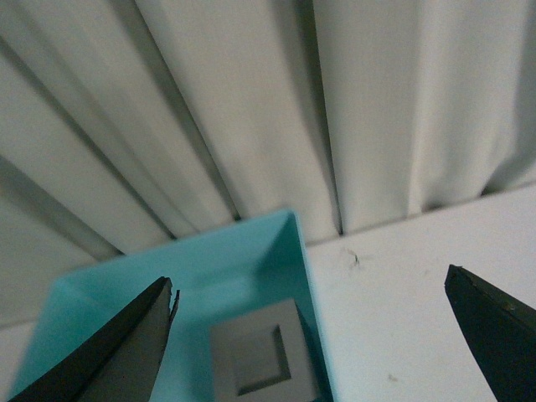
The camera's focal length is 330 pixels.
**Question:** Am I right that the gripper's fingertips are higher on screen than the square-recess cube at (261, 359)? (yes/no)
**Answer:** Yes.

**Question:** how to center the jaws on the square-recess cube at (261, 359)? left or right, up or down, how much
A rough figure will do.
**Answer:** 1 cm left; 20 cm down.

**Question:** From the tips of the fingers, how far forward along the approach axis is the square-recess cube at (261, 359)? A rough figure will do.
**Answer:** 11 cm.

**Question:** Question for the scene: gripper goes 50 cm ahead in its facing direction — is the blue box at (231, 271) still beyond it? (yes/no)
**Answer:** No.

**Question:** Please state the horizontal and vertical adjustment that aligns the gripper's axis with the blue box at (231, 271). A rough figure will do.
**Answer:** 6 cm left; 23 cm down.

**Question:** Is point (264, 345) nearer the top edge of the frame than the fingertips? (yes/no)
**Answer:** No.

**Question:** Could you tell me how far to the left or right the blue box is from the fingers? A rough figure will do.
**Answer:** 6 cm left.

